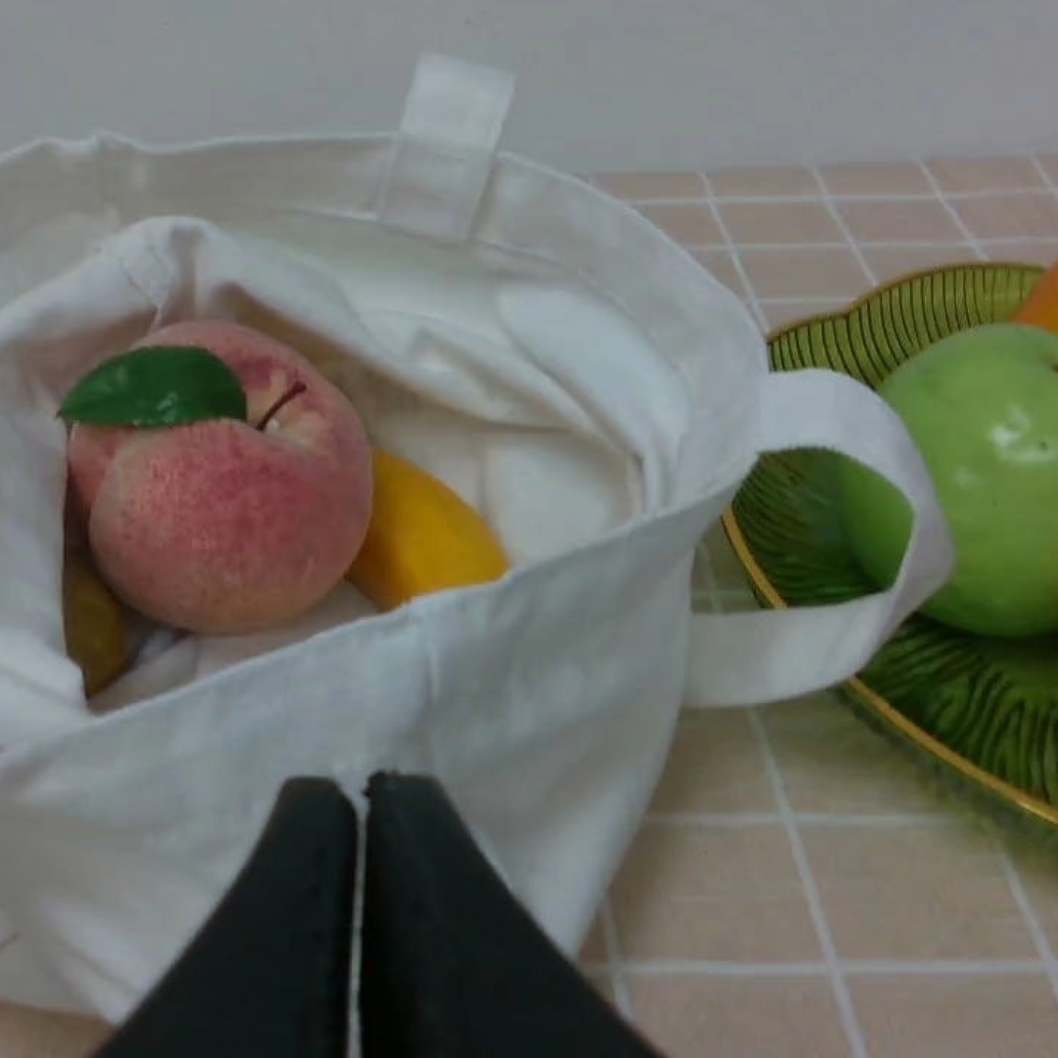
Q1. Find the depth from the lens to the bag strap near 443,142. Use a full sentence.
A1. The camera sees the bag strap near 443,142 at a depth of 0.318 meters.

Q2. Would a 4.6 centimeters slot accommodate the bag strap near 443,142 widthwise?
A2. Yes.

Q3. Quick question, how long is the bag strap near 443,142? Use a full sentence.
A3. At its longest, the bag strap near 443,142 measures roughly 0.041 meters.

